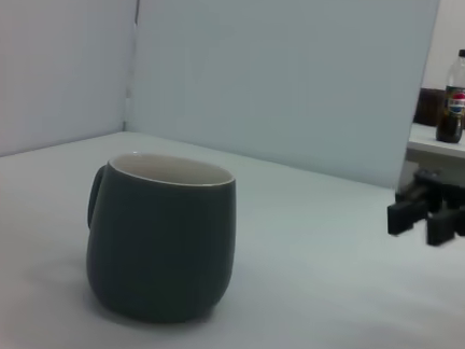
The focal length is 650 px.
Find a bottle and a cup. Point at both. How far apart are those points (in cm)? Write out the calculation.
Bottle: at (454, 110), depth ≈ 167.8 cm
Cup: at (161, 241), depth ≈ 38.1 cm
Difference across the image ≈ 67.5 cm
Depth difference = 167.8 - 38.1 = 129.7 cm
Total distance = √(difference across the image² + depth difference²) = √(67.5² + 129.7²) = 146.2 cm
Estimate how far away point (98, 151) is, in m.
0.816
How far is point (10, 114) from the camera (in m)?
0.717
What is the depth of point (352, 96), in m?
0.852
